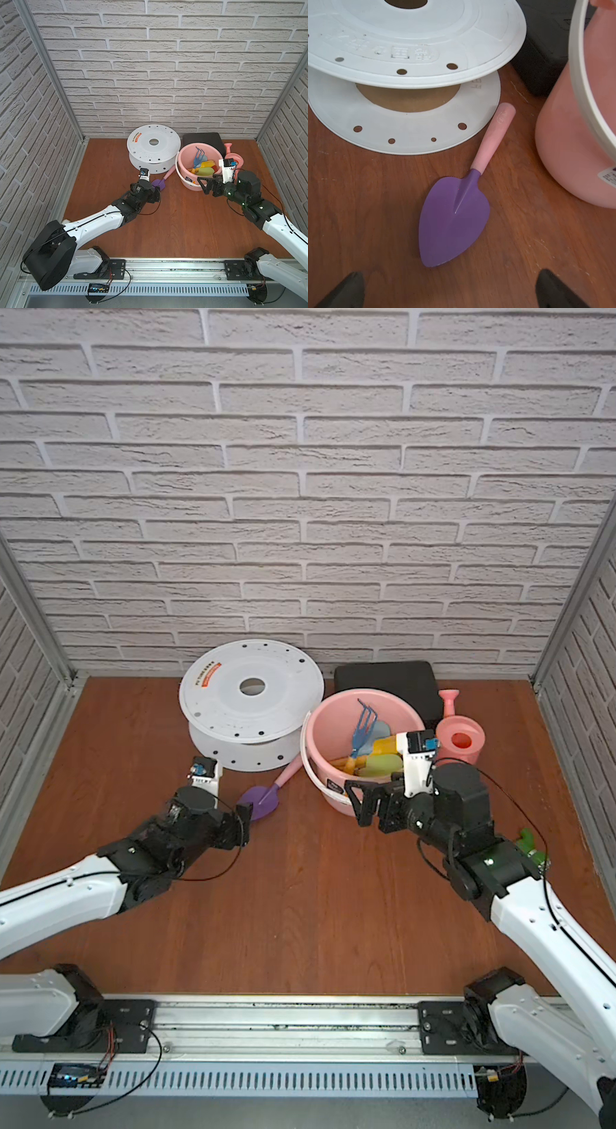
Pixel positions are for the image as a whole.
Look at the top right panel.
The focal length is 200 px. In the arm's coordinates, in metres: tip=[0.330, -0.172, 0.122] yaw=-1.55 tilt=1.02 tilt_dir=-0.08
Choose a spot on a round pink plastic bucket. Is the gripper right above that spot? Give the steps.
Round pink plastic bucket: pixel (602, 119)
Going straight down, the gripper lands at: (434, 285)
Offset right in the image ≈ 0.113 m
Offset up in the image ≈ 0.097 m
Image right, in the arm's axes = (cos(yaw), sin(yaw)) = (cos(-1.55), sin(-1.55)) = (0.021, -1.000)
Image up, in the arm's axes = (-sin(yaw), cos(yaw)) = (1.000, 0.021)
Move = offset right · image right + offset up · image up = 0.113 · (0.021, -1.000) + 0.097 · (1.000, 0.021) = (0.099, -0.111) m
New position = tip + move = (0.330, -0.172) + (0.099, -0.111) = (0.429, -0.283) m
Distance to move = √(0.099² + (-0.111)²) = 0.149 m
Lined up (within 0.02 m)? 0.149 ≥ 0.02, so no
